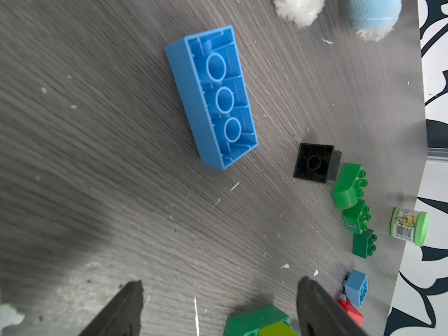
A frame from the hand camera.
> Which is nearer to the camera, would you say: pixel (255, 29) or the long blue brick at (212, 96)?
The long blue brick at (212, 96)
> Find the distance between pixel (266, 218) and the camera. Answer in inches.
7.8 in
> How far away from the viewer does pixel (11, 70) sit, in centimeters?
8.1 cm
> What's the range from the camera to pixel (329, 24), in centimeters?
22.9 cm
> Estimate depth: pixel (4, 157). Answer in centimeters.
8.3 cm
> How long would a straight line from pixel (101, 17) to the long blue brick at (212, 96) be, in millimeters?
58 mm
